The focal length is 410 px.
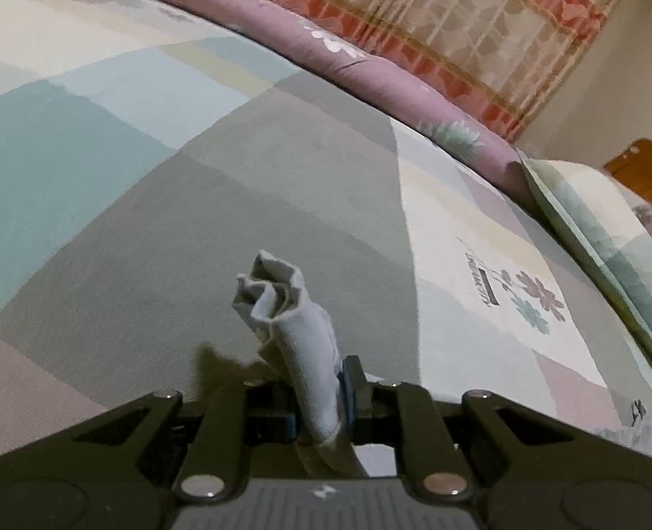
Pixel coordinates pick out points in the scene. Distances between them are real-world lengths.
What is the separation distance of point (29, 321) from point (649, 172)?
6.698 feet

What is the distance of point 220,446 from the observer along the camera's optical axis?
70 mm

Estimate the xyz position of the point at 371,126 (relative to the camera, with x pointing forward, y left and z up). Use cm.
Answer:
(73.4, -8.5, 25.7)

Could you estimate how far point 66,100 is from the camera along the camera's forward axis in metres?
0.30

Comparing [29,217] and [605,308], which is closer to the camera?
[29,217]

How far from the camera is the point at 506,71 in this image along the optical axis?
7.304 ft

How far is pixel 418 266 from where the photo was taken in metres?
0.39

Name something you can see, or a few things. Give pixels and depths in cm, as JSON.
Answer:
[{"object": "grey garment", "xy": [292, 331], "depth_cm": 11.0}, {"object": "bed", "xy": [68, 159], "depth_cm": 24.4}, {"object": "check-patterned pillow", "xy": [616, 259], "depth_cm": 77.8}, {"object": "long mauve bolster", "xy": [284, 41], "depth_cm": 86.1}]

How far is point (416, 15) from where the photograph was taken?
2.11m

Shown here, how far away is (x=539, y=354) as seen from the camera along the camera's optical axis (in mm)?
395

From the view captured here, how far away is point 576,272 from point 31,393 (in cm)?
94.2

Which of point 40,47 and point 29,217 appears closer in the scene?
point 29,217

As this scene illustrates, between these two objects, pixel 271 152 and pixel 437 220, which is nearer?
pixel 271 152

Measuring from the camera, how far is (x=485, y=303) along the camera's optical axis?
410 mm

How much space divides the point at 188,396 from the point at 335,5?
2522 mm

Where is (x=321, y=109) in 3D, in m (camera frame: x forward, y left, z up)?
(0.643, 0.008, 0.256)

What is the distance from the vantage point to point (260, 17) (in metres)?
0.85

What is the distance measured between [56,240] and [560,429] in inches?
9.38
